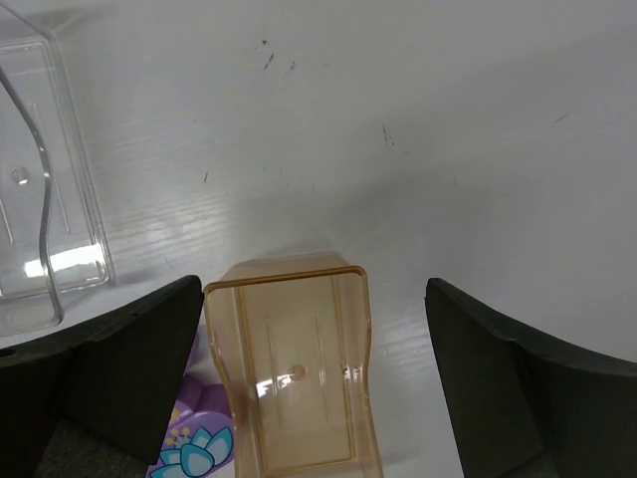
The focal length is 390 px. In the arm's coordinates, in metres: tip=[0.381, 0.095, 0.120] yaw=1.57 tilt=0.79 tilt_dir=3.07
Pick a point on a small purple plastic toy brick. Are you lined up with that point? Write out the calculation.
Small purple plastic toy brick: at (197, 447)
Spot straight below the gripper: (307, 253)
Offset right in the picture ≈ -0.065 m
Offset up in the picture ≈ -0.110 m
Picture right, in the arm's axes = (cos(yaw), sin(yaw)) = (cos(1.57), sin(1.57)) = (0.001, 1.000)
Picture up, in the arm's axes = (-sin(yaw), cos(yaw)) = (-1.000, 0.001)
Move = offset right · picture right + offset up · picture up = -0.065 · (0.001, 1.000) + (-0.110) · (-1.000, 0.001) = (0.110, -0.065) m
New position = tip + move = (0.381, 0.095) + (0.110, -0.065) = (0.491, 0.030) m
Distance to move = √(0.110² + (-0.065)²) = 0.128 m
Lined up (within 0.02 m)? 0.128 ≥ 0.02, so no
